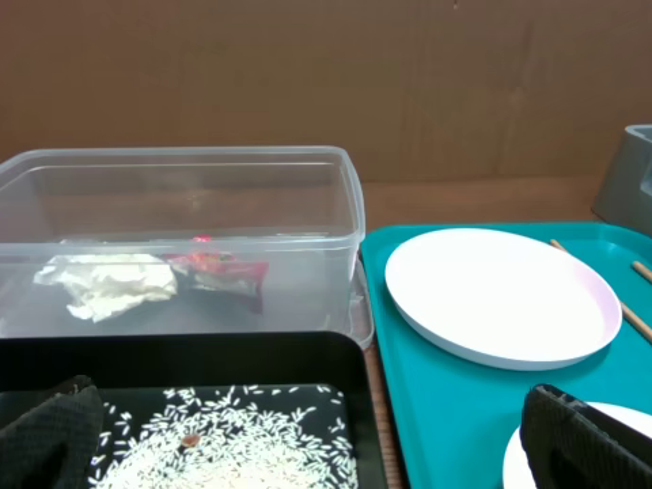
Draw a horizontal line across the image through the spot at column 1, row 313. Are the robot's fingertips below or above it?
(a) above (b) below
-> (b) below
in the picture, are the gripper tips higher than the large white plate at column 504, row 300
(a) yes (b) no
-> (b) no
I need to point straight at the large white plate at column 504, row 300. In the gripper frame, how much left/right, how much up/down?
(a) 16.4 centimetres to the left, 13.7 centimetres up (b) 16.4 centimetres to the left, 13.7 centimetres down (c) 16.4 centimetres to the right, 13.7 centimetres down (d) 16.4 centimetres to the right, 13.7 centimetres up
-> (c) 16.4 centimetres to the right, 13.7 centimetres down
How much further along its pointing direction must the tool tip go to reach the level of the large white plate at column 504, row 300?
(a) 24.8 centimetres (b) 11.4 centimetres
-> (a) 24.8 centimetres
